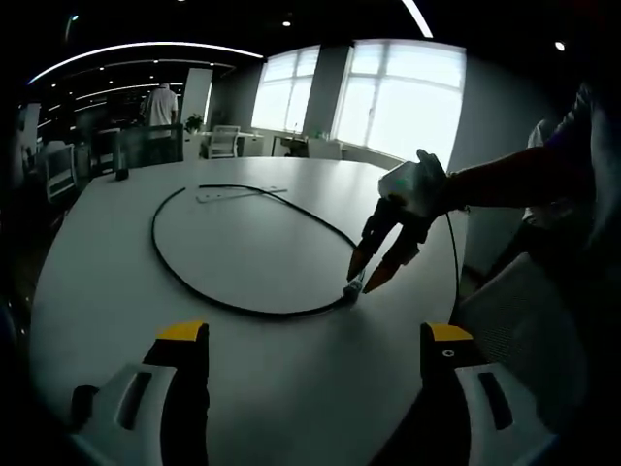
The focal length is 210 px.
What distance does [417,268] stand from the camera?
0.39m

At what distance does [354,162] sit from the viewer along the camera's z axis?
1.86 meters

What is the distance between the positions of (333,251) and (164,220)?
365mm

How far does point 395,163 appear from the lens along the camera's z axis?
92.90 inches

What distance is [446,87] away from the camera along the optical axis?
5.260 feet

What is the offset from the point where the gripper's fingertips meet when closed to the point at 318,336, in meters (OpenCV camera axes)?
(0.002, 0.058, 0.102)

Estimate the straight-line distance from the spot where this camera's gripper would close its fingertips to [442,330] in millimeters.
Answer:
72

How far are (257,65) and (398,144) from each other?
4681 mm

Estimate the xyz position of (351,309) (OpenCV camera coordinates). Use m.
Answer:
(0.051, 0.101, 0.266)

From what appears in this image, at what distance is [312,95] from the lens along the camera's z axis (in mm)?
3064

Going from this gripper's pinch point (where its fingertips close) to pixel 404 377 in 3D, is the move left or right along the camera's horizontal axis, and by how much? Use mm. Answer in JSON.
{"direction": "right", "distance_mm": 99}

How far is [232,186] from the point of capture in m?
0.61

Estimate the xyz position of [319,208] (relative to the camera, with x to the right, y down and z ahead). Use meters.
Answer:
(0.015, -0.076, 0.576)

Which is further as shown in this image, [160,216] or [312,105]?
[312,105]

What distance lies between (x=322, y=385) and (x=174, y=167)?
38.44 inches

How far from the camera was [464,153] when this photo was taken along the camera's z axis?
1687mm

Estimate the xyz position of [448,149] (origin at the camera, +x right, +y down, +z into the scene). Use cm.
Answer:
(155.6, -99.7, 185.8)

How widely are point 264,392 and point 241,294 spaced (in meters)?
0.13

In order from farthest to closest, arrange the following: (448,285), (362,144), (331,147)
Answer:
(362,144), (331,147), (448,285)

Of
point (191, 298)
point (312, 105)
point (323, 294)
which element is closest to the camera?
point (191, 298)

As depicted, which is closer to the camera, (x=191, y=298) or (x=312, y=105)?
(x=191, y=298)

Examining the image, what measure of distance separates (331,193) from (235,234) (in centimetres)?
44.8

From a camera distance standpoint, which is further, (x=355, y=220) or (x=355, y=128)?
(x=355, y=128)

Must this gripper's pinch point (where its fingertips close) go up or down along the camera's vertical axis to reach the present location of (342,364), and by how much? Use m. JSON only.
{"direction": "down", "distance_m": 0.080}

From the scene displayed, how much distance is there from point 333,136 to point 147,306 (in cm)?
332.0

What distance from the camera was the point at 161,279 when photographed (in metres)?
0.23

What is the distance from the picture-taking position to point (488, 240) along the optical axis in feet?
5.54
